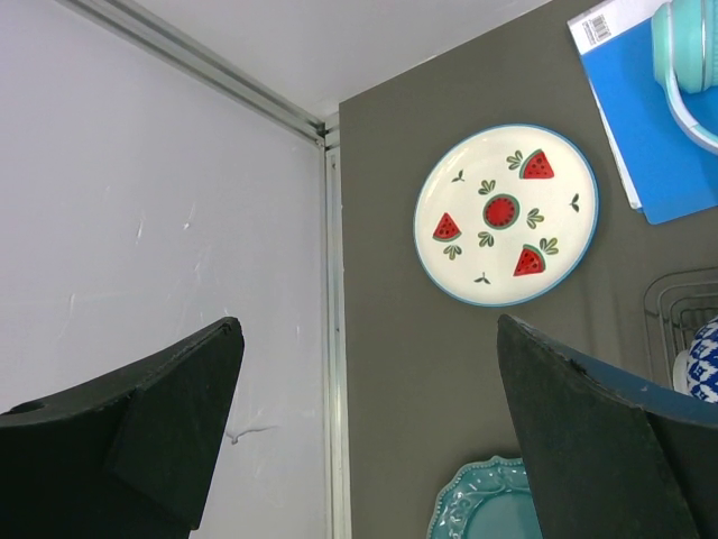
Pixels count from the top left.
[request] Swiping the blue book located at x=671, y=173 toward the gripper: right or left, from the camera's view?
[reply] left
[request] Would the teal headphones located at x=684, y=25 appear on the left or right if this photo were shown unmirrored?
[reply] right
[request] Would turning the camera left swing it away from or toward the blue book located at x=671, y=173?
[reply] away from
